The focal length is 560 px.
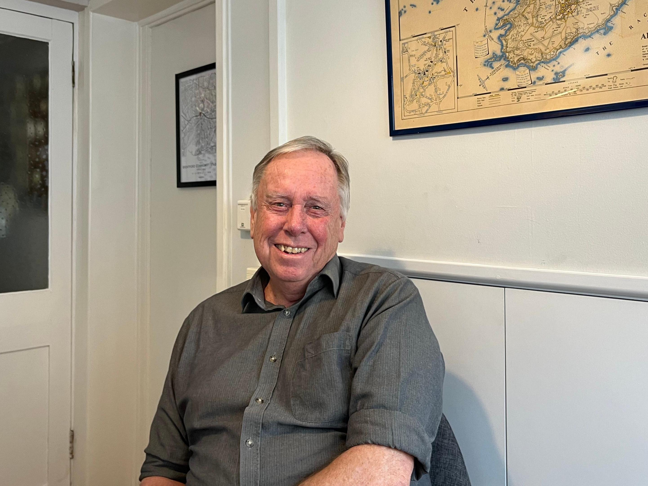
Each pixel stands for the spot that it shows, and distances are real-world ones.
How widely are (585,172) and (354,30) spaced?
76 cm

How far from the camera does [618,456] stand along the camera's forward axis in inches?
43.0

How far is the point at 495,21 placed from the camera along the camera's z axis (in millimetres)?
1244

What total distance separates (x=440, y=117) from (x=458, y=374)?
0.62m

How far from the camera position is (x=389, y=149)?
147cm

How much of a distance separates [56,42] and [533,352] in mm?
2302

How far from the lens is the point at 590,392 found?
1.13 metres

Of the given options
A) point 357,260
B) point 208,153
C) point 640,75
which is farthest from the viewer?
point 208,153

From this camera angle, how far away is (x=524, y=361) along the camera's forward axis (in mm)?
1220

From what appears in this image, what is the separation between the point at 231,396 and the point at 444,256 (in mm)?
603

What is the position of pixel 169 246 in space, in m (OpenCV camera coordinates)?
(-0.68, 0.02, 2.46)

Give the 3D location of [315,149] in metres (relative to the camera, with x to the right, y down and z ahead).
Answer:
(-0.02, -0.22, 1.32)

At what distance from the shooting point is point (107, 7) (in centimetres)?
236

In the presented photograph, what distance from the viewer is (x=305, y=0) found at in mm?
1674

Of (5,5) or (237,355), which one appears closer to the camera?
(237,355)

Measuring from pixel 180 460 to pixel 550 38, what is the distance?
1285 mm

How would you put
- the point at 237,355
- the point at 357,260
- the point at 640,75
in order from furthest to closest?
the point at 357,260
the point at 237,355
the point at 640,75

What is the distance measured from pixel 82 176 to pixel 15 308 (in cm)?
62

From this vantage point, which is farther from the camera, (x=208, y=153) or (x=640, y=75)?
(x=208, y=153)

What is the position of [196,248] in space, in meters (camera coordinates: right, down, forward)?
(-0.53, 0.02, 2.33)

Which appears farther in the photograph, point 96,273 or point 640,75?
point 96,273

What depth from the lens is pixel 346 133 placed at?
1575 mm

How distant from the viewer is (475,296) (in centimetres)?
130
